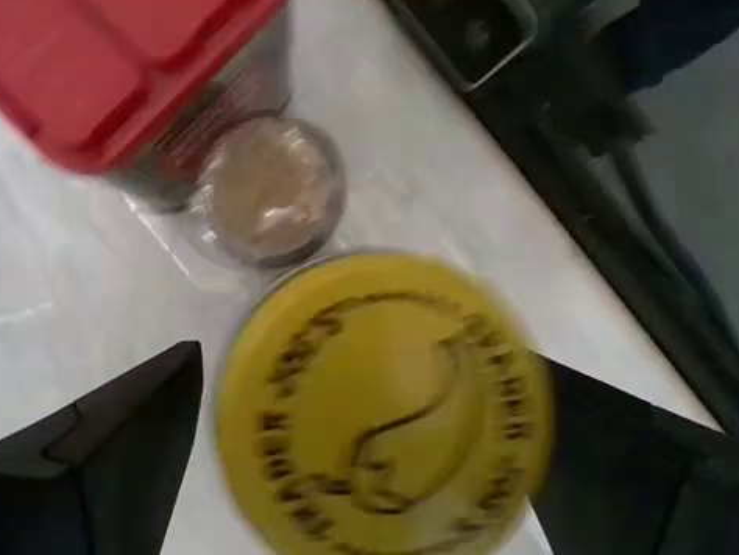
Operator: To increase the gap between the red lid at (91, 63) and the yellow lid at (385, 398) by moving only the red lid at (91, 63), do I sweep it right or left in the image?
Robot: left
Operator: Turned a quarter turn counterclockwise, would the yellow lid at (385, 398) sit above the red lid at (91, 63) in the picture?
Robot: yes
